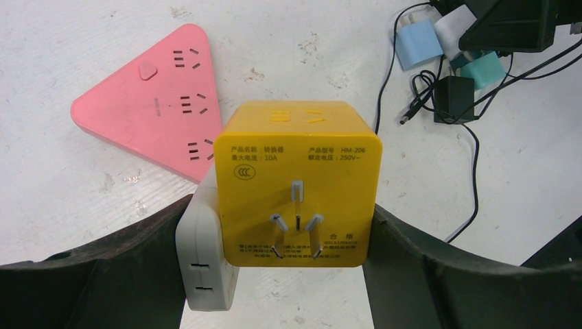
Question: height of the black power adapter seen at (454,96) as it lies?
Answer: I'd say 2.6 centimeters.

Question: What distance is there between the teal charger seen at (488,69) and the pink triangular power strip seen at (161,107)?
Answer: The distance is about 35.1 centimeters.

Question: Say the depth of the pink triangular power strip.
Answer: Depth: 25.3 centimeters.

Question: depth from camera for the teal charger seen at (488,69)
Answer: Around 33.5 centimeters.

